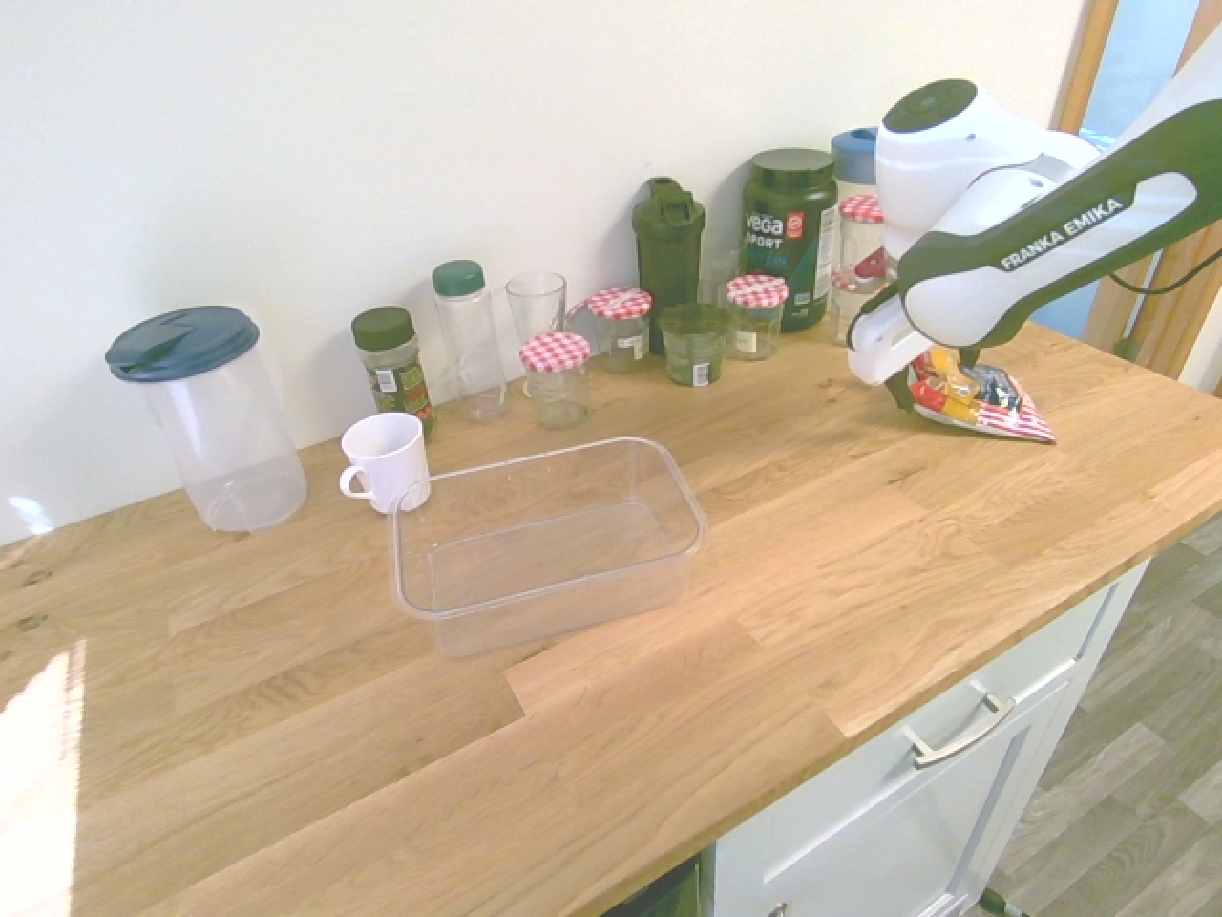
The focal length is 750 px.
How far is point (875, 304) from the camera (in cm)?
68.5
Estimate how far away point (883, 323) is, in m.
0.689
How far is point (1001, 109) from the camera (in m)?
0.549
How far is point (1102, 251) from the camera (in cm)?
43.9
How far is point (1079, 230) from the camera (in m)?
0.437
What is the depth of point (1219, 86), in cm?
36.4
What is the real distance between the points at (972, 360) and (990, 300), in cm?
33.9
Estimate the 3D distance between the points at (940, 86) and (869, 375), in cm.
25.3
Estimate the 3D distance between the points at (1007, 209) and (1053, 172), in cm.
4.4
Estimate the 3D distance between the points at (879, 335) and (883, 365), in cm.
4.3
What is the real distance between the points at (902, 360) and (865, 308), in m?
0.082
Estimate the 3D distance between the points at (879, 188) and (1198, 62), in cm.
25.5
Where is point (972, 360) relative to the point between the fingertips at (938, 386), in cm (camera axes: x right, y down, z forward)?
3.1, -2.8, -1.4
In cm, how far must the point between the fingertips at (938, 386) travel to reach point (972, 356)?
4.6
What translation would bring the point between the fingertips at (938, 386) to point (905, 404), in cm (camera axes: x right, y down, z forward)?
-4.5, 2.1, -2.5
